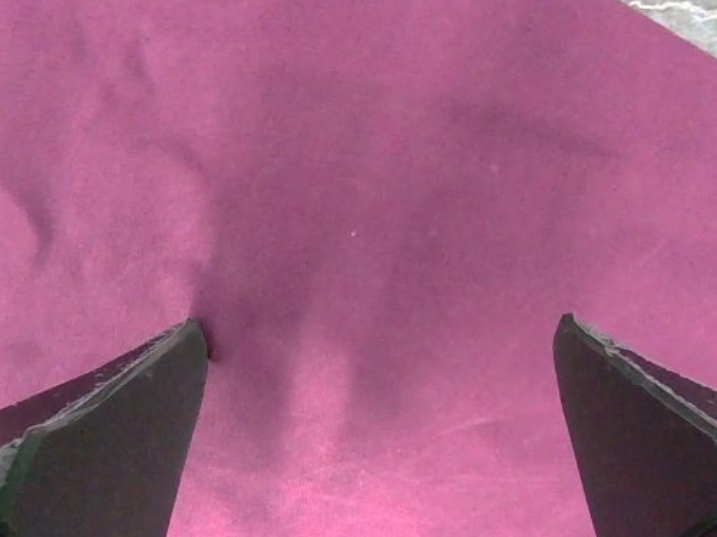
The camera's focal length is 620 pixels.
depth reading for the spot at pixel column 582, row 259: 6.9 inches.
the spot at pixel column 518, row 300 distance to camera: 6.8 inches.
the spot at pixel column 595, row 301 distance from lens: 7.0 inches.
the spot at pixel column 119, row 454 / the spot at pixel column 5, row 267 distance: 2.5 inches.
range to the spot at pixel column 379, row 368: 6.7 inches.
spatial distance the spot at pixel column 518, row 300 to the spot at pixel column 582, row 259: 0.9 inches.
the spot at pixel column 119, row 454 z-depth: 4.0 inches.
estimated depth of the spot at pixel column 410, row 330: 6.6 inches.
